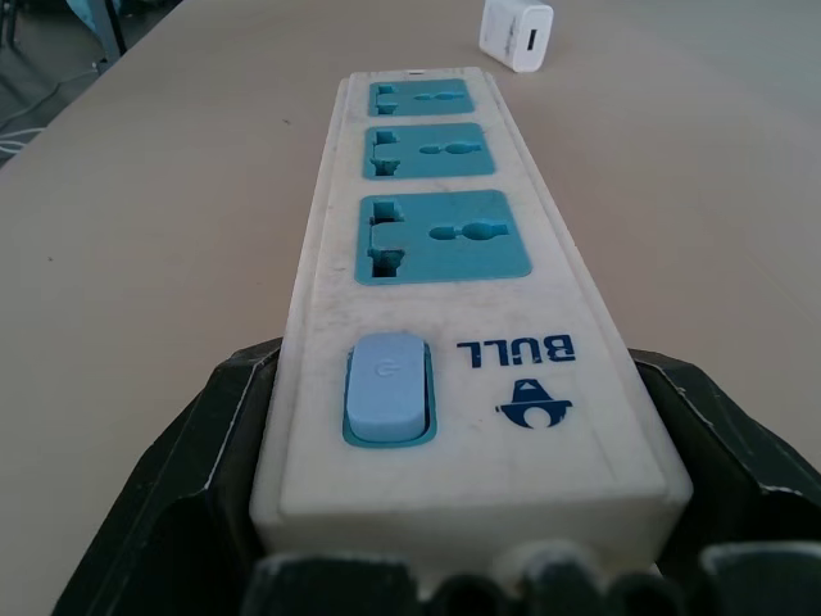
Query: Let me know the length of the pale blue switch at 385,388. Tell me briefly.
Result: 0.7 in, roughly.
Query: Ignore everything else; how wide is the pale blue switch at 385,388? Answer in a sentence.
Result: That'd be about 0.5 in.
Query: Pick the nearer of the white charger at 518,35 and the strip at 443,321. Tell me briefly.
Result: the strip
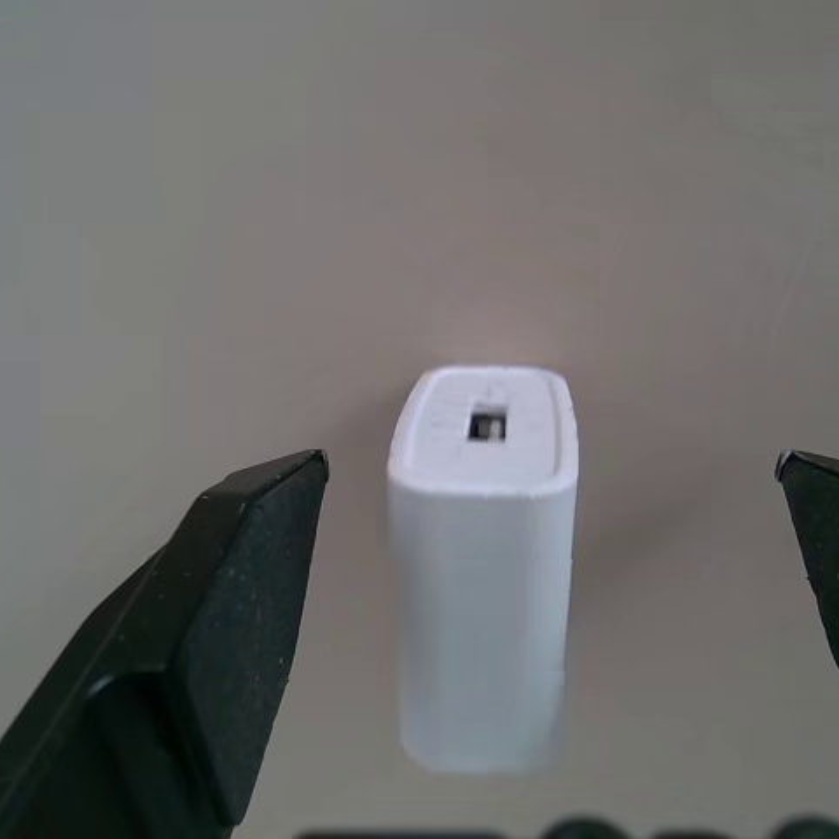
Query: Let me know the length of the white charger at 483,579. Tell me briefly.
Result: 2.5 in, roughly.
Query: Ignore everything else; how wide is the white charger at 483,579? Answer in a sentence.
Result: That'd be about 0.9 in.
